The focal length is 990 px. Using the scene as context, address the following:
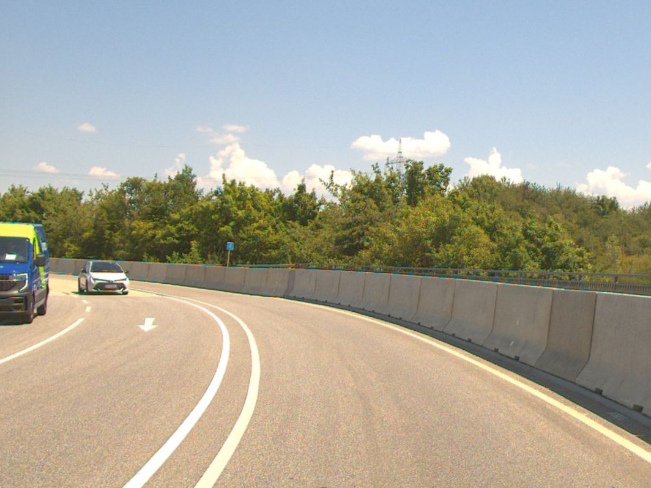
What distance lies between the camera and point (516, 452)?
790 cm

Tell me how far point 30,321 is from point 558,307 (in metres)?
16.6

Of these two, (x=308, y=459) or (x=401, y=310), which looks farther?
(x=401, y=310)

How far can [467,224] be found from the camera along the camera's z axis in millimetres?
44178

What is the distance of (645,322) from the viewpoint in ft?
33.9

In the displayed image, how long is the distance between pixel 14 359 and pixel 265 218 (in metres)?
60.9

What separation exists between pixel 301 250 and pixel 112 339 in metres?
46.3

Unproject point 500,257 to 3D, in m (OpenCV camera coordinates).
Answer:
(7.16, 0.51, 39.96)

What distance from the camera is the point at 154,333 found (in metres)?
22.0

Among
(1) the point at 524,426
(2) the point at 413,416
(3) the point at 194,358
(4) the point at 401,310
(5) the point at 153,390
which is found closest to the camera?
(1) the point at 524,426

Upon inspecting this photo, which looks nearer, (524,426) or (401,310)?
(524,426)

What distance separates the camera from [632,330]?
35.4 ft

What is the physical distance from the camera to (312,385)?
12544mm

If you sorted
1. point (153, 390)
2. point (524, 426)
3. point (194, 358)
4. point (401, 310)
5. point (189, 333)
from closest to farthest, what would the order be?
1. point (524, 426)
2. point (153, 390)
3. point (194, 358)
4. point (189, 333)
5. point (401, 310)

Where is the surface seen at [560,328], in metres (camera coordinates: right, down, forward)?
(3.34, 1.14, 13.80)

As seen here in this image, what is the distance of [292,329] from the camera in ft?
74.1

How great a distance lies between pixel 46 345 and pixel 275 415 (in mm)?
10182

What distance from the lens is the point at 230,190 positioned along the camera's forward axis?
77.3 m

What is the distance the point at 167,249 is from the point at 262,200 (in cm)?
979

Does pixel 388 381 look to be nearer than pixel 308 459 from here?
No

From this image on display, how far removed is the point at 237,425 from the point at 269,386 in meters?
2.96

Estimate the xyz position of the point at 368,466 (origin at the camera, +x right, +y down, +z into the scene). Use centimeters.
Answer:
(32, 160, 743)

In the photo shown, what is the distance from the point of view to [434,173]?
54.4 metres
